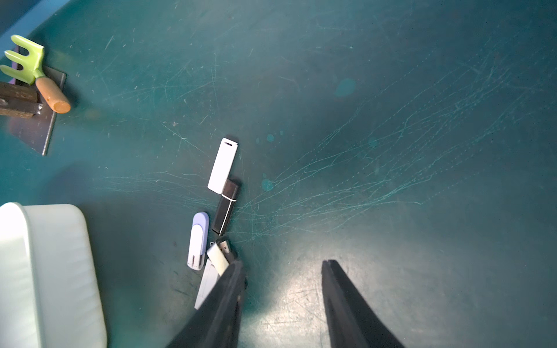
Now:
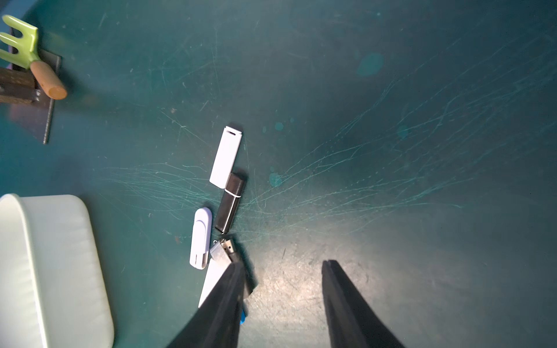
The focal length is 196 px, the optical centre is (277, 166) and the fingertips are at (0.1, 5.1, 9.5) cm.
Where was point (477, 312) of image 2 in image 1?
[437, 293]
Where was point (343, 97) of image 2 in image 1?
[324, 114]
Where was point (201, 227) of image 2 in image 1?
[199, 230]
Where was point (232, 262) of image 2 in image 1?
[229, 261]
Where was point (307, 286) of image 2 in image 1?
[296, 281]
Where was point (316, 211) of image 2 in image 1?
[303, 211]
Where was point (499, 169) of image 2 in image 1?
[447, 172]
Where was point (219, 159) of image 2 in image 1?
[216, 167]
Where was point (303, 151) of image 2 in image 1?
[291, 159]
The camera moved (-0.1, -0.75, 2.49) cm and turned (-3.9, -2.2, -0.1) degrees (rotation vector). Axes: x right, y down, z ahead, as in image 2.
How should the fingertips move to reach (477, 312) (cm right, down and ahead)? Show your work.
In image 1: (437, 293)
Lens distortion: small
With the camera's turn undone = (437, 293) rotated by (3.9, 2.2, 0.1) degrees = (443, 279)
Disparity in x = 443 - 477 = -34 px
Pixels from centre = 443 - 277 = 166 px
Depth = (focal length × move right - pixels from centre × move ahead) / disparity = (196 × (-0.1) - 166 × 2.49) / (-34) = (-19.6 - 413.34) / (-34) = -432.94 / (-34) = 12.7 cm
Right of the camera ≈ 13.0 cm
Down from the camera ≈ 8.9 cm
From the fingertips = (right, down, depth) - fingertips = (13.0, 8.9, 12.7) - (0.1, 5.1, 9.5) = (12.9, 3.8, 3.2) cm
Is that point where the fingertips would close? no
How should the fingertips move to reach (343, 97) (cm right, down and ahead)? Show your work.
In image 1: (324, 114)
Lens distortion: small
With the camera's turn undone = (324, 114) rotated by (3.9, 2.2, 0.1) degrees = (333, 99)
Disparity in x = 333 - 343 = -10 px
Pixels from centre = 333 - 277 = 56 px
Depth = (focal length × move right - pixels from centre × move ahead) / disparity = (196 × (-0.1) - 56 × 2.49) / (-10) = (-19.6 - 139.44) / (-10) = -159.04 / (-10) = 15.9 cm
Right of the camera ≈ 5.3 cm
Down from the camera ≈ -5.2 cm
From the fingertips = (right, down, depth) - fingertips = (5.3, -5.2, 15.9) - (0.1, 5.1, 9.5) = (5.2, -10.3, 6.4) cm
Is that point where the fingertips would close? no
